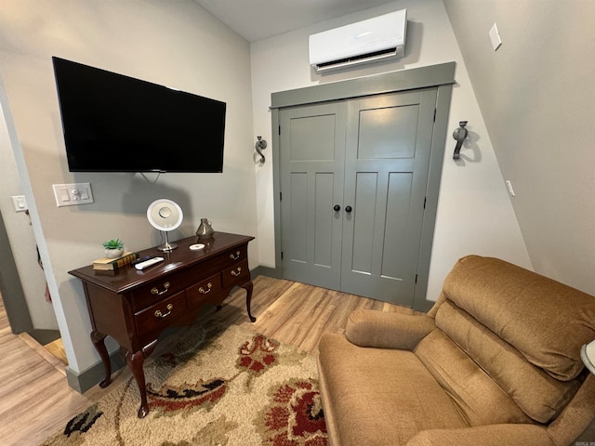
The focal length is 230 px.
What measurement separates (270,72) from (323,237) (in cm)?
187

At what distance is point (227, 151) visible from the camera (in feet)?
7.73

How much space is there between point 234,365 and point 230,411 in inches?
12.8

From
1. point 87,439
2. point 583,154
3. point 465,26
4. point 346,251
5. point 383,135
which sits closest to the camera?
point 583,154

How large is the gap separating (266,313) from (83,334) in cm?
130

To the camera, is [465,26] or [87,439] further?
[465,26]

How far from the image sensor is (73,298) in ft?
4.44

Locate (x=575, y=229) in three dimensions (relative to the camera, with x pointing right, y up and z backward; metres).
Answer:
(1.23, -0.03, -1.03)

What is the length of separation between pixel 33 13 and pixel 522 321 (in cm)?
256

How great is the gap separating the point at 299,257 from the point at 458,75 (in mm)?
2205

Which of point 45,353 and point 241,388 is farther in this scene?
point 45,353

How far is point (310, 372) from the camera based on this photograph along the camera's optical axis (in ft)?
5.10

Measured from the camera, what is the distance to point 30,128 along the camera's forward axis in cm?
116

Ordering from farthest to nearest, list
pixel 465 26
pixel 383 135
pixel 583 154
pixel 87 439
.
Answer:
pixel 383 135 > pixel 465 26 > pixel 87 439 > pixel 583 154

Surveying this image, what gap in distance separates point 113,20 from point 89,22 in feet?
0.51

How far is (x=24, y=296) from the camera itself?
186 centimetres

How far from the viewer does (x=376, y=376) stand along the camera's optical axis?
1.04m

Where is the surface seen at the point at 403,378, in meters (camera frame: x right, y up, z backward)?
(0.47, -0.70, -1.04)

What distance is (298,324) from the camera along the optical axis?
207 cm

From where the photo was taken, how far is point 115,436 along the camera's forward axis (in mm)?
1171

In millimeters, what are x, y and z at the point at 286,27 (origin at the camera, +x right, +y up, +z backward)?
(-103, 1890, -2248)

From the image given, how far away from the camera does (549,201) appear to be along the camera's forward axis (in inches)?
45.6

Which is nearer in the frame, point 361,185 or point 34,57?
point 34,57
